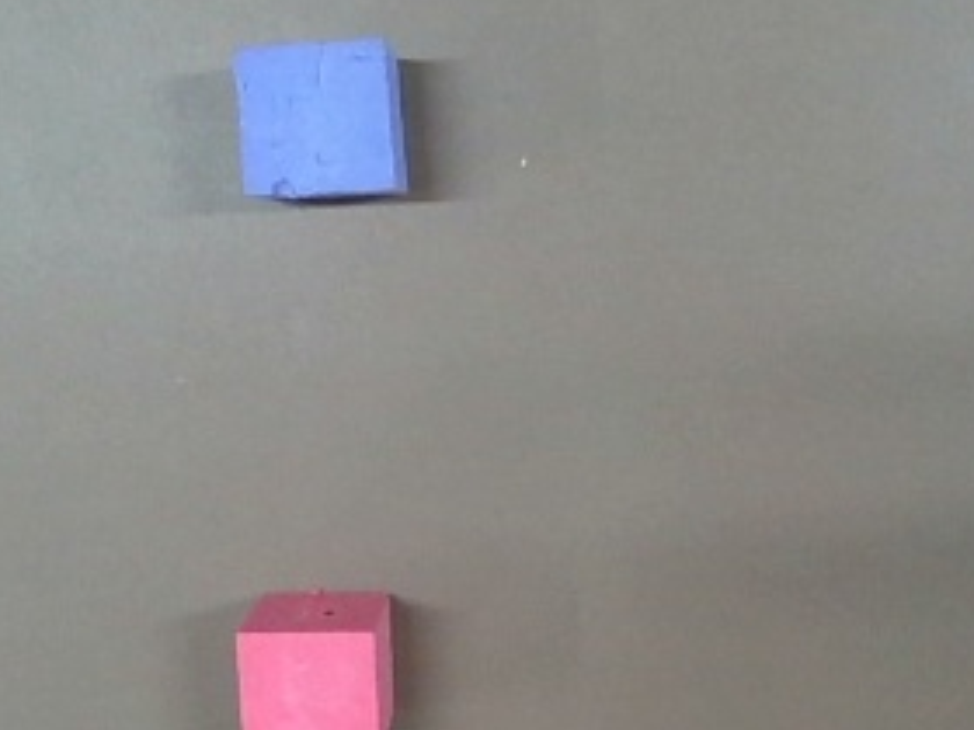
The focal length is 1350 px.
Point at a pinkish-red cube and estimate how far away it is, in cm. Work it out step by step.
Pixel: (318, 679)
Edge pixels: (238, 677), (394, 677)
Size in pixels = 394 - 238 = 156 px
Real size ≈ 6.7 cm
Distance from the camera = focal length * real size / size in pixels = 1350 * 6.7 / 156 = 58.0 cm
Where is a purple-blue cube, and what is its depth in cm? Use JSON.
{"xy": [321, 123], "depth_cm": 53.9}
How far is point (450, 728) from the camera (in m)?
0.646
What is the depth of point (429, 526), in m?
0.629
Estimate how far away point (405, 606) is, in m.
0.636
